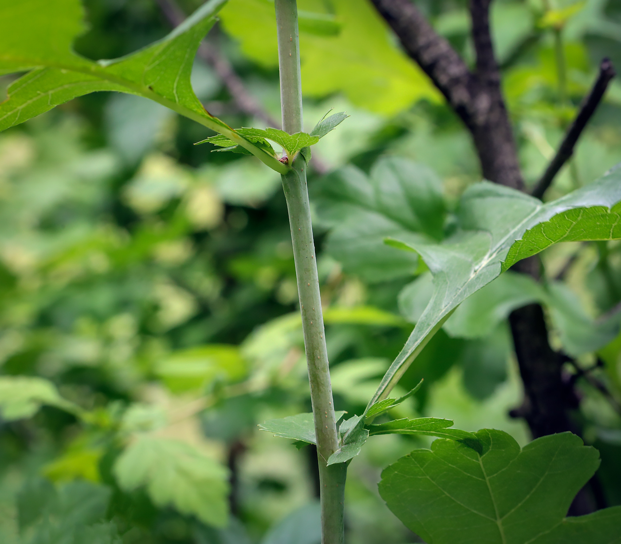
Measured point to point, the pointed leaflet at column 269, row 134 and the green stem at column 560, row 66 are 16.0 cm apart.
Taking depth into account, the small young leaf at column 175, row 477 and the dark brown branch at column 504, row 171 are 16.3 cm apart.
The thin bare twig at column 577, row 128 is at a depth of 19.9 cm.
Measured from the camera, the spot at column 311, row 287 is 16.1 cm away.
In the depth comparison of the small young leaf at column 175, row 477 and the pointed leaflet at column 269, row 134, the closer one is the pointed leaflet.
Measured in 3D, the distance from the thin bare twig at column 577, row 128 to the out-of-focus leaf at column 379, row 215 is 6.8 cm.
